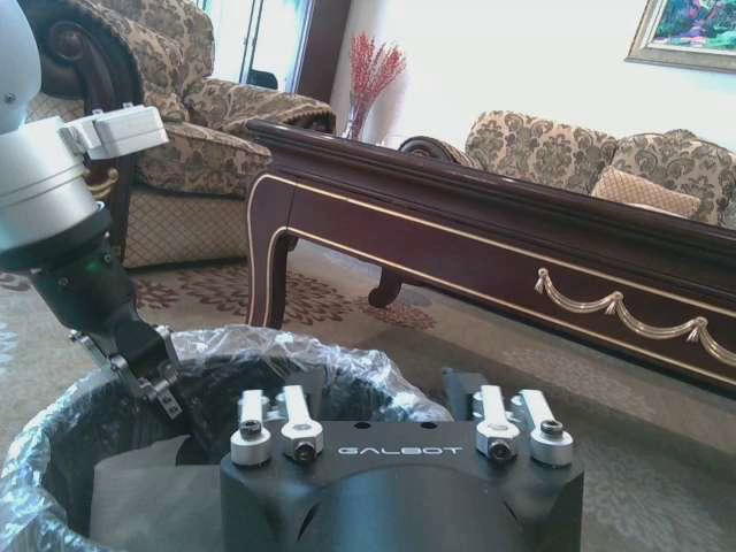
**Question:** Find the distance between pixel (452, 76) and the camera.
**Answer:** 285 cm

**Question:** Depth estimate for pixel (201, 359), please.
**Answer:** 35 cm

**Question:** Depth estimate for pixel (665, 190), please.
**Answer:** 211 cm

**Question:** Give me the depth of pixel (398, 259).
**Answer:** 84 cm

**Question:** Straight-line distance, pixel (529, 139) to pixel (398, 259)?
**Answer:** 191 cm

